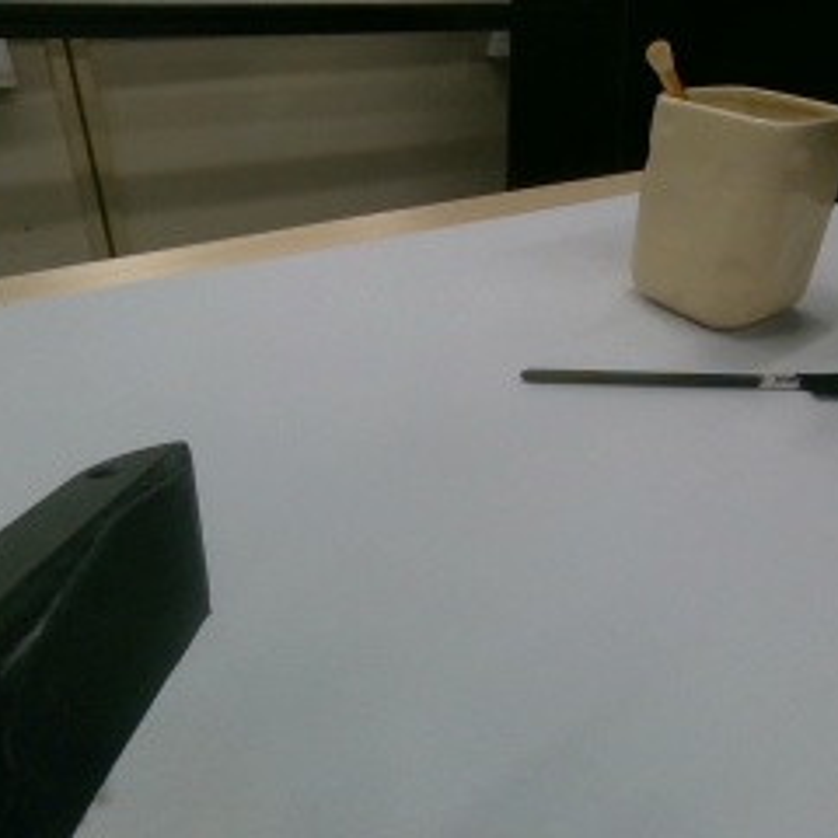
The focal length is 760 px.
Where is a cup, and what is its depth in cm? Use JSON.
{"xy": [748, 148], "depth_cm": 35.2}
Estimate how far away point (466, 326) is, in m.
0.394
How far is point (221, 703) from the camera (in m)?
0.197
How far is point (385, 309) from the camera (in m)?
0.405
